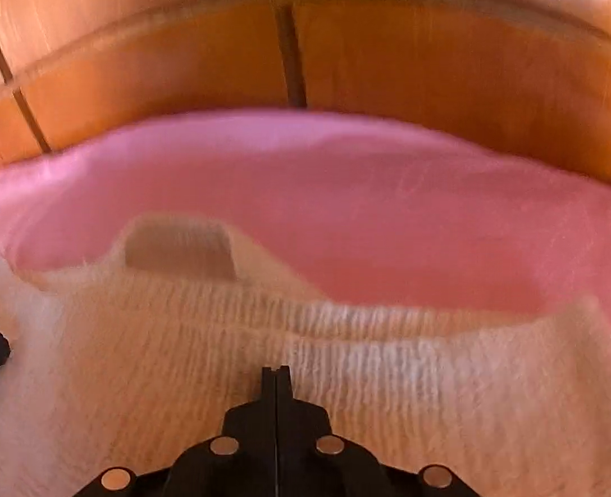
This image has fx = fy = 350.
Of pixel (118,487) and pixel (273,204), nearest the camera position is pixel (118,487).
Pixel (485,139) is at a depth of 28.7cm.
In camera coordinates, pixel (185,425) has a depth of 11.3cm.
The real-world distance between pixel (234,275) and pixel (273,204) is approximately 8.1cm.
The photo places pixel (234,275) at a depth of 16.3cm.
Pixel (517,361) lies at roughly 12.8cm from the camera.
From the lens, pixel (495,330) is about 14.0cm away.
